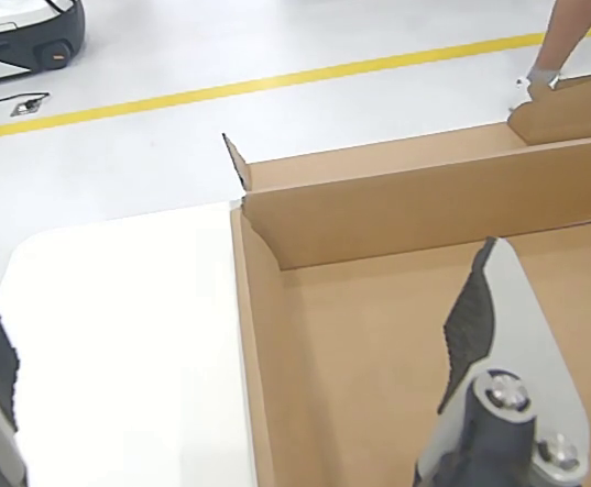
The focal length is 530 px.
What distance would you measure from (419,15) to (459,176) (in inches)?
86.67

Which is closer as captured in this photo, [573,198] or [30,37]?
[573,198]

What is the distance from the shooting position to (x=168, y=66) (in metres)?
2.21

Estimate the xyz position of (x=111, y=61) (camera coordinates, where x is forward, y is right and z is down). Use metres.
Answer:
(2.316, -0.847, -0.851)

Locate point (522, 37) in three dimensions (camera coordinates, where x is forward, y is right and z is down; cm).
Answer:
(213.1, 87.6, -79.9)

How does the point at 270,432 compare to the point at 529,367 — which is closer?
the point at 529,367

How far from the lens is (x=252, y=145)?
1.76m

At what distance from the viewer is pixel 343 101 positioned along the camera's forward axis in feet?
6.23

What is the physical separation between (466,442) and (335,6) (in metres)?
2.69

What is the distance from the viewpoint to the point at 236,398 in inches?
13.93

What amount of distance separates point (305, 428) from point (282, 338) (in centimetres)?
5.6

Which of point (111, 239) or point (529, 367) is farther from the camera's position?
point (111, 239)

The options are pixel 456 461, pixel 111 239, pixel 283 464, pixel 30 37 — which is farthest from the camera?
pixel 30 37

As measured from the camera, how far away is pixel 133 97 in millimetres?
2063

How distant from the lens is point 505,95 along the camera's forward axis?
6.042ft

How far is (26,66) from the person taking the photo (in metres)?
2.24

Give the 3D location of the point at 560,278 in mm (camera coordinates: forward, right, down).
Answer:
(390, 180, 24)

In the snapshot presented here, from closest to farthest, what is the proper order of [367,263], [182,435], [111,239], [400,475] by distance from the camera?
[400,475]
[182,435]
[367,263]
[111,239]

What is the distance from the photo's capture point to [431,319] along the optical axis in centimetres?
37.1

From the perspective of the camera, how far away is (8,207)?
5.280 feet

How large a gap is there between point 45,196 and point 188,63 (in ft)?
3.09

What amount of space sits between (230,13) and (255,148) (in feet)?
3.91

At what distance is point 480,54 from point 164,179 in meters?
1.28
